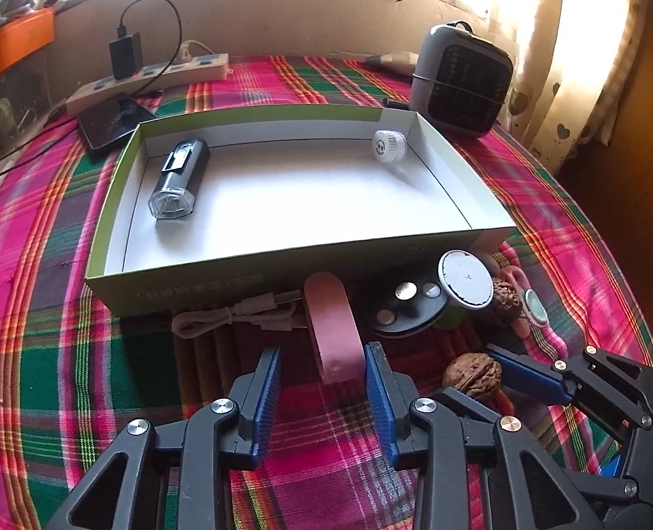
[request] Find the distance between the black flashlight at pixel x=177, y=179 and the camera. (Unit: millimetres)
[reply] Its depth is about 151 millimetres.
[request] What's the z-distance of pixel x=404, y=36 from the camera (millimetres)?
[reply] Pixel x=404, y=36 sits about 453 millimetres away.
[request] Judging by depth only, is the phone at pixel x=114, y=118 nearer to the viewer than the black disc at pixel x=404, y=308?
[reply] nope
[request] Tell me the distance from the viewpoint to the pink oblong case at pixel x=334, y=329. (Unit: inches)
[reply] 4.5 inches from the camera.
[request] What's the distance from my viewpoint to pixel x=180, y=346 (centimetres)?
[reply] It's 11.8 centimetres away.
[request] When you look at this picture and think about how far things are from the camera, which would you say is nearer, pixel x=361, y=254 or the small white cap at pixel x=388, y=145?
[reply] Pixel x=361, y=254 is nearer.
